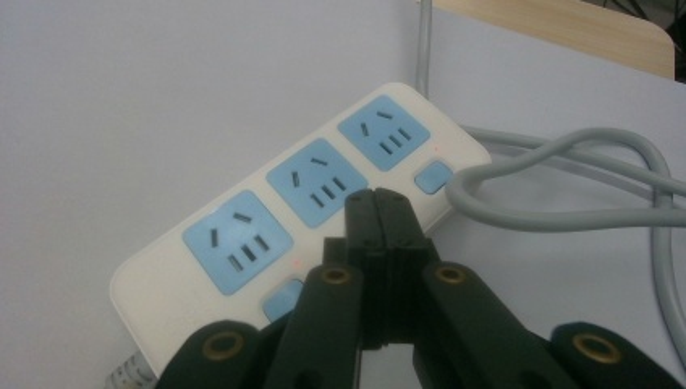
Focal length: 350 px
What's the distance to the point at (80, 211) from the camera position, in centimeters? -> 17.4
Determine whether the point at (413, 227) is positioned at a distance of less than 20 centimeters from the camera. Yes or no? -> Yes.
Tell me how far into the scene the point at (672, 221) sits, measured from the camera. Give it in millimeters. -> 127
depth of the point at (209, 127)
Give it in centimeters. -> 20.0
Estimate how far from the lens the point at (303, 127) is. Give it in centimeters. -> 20.4
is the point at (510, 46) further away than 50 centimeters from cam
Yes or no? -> No.
